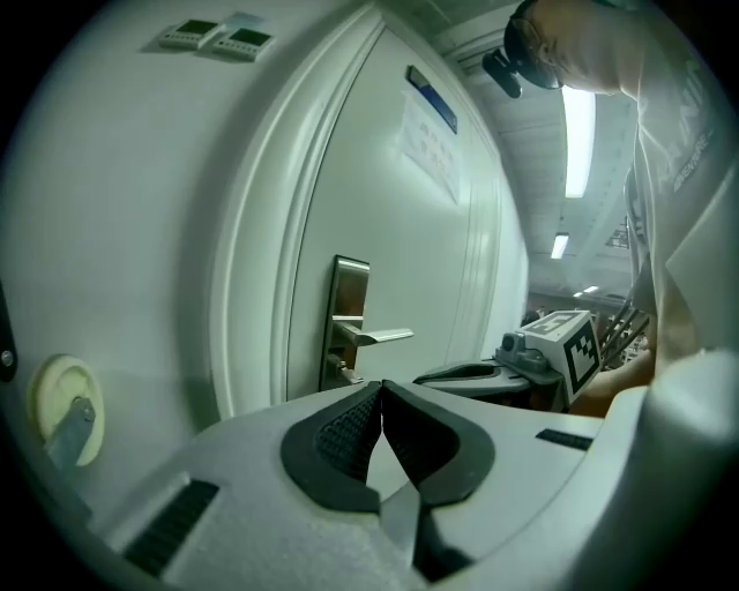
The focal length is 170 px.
distance from camera to the spot at pixel column 380, row 196	321mm
the key @ column 338, row 367 depth (from camera)	303mm
farther item, the spot at pixel column 377, row 135 vs the spot at pixel column 331, row 134	The spot at pixel column 377, row 135
measured distance the key @ column 338, row 367 to the spot at pixel column 458, row 165	744mm
the spot at pixel column 271, row 354 ↔ the spot at pixel column 331, row 134 distance	375mm
